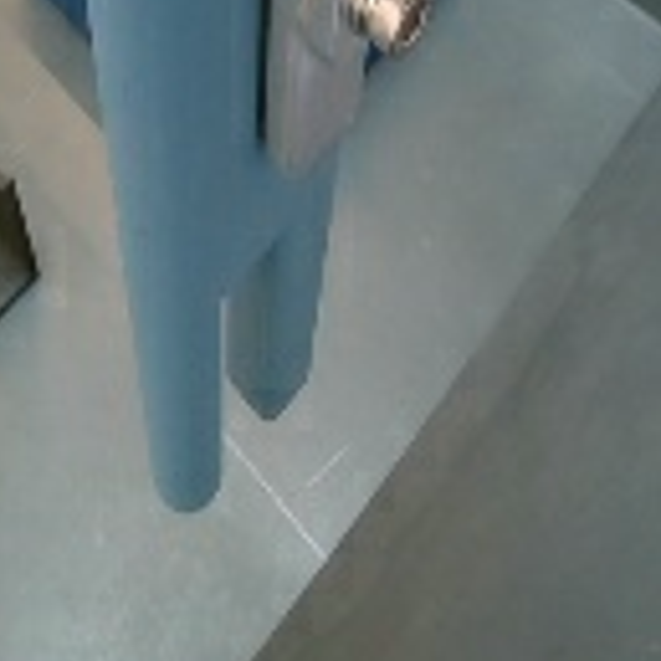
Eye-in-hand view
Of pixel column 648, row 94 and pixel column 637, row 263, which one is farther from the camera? pixel column 648, row 94
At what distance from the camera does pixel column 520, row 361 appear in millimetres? 447
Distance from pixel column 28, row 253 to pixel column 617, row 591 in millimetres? 320
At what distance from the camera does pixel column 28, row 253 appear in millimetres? 441
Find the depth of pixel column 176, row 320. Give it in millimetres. 154
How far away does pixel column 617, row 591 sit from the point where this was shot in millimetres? 318
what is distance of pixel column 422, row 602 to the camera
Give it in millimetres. 366
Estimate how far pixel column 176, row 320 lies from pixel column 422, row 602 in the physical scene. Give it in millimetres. 239
